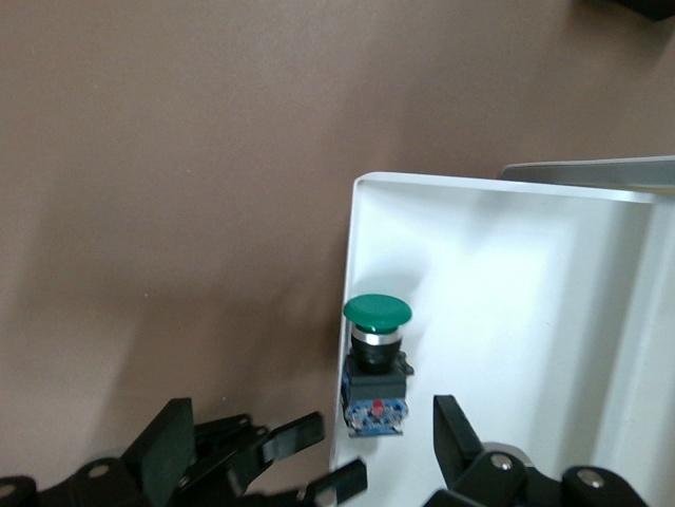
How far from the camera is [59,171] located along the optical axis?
0.296m

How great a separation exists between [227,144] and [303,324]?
15.3 cm

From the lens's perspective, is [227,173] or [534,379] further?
[227,173]

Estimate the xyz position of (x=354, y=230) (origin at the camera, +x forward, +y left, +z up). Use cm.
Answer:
(23.4, -0.8, 1.4)

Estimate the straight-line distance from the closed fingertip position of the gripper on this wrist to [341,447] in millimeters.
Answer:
124

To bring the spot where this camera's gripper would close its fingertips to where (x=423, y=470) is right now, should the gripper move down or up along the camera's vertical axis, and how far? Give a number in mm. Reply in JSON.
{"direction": "down", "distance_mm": 87}

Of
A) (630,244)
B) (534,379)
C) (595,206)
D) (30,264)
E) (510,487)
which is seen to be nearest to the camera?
(510,487)

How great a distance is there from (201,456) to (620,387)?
0.752 ft

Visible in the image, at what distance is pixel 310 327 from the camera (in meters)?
0.336

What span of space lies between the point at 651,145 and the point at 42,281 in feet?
1.606

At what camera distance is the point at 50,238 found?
306mm

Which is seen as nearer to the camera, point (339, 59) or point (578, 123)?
point (339, 59)

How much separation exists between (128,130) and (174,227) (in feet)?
0.250

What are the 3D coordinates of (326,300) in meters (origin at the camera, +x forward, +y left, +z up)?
(0.332, 0.011, -0.037)

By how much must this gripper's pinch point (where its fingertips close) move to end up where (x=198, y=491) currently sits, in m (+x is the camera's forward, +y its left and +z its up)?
(0.046, 0.062, -0.063)

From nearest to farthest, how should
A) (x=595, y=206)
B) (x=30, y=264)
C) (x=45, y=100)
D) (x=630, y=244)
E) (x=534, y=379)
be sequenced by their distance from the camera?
1. (x=630, y=244)
2. (x=595, y=206)
3. (x=534, y=379)
4. (x=45, y=100)
5. (x=30, y=264)

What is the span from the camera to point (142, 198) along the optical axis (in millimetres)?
304

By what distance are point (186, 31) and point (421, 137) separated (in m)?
0.183

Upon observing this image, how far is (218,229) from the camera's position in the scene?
31.4 centimetres

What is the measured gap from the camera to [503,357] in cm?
25.7

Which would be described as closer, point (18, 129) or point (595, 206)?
point (595, 206)

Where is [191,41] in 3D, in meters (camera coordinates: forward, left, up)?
(0.283, 0.104, 0.149)

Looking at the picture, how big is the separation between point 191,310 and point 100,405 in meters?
0.117

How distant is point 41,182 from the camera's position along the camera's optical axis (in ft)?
0.973

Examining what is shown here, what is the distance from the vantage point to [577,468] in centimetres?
10.1

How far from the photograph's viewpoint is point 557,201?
0.236 m

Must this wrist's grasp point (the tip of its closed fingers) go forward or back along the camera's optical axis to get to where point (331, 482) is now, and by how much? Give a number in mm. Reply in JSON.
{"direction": "forward", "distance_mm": 60}
